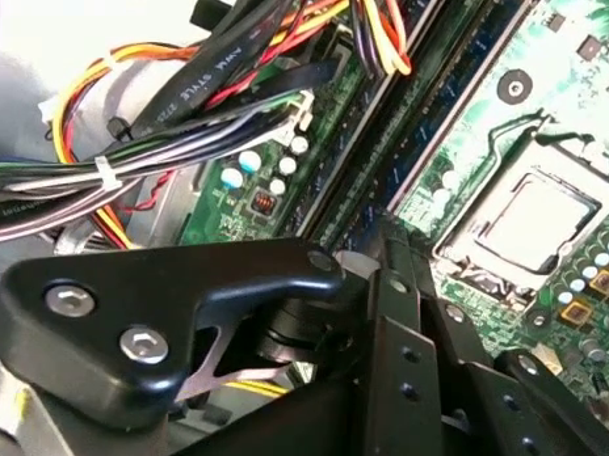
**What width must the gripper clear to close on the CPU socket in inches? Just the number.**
2.5

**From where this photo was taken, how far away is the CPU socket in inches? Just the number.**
7.8

